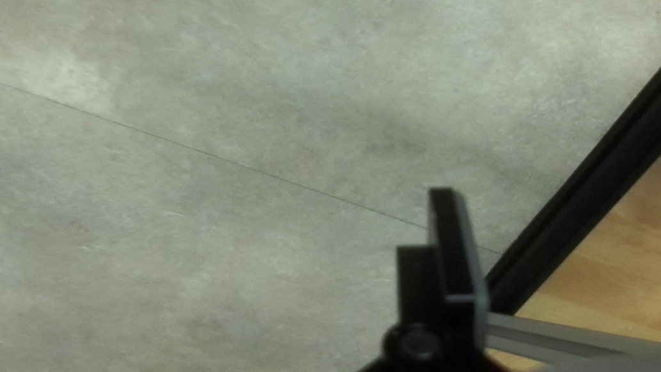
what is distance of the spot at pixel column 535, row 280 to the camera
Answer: 382 millimeters
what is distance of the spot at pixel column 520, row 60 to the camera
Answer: 317 millimeters
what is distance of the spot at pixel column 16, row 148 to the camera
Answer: 347 millimeters
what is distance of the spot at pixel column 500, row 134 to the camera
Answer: 342 millimeters
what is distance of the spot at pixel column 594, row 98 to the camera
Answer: 329 millimeters
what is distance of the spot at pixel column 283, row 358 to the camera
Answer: 450 millimeters
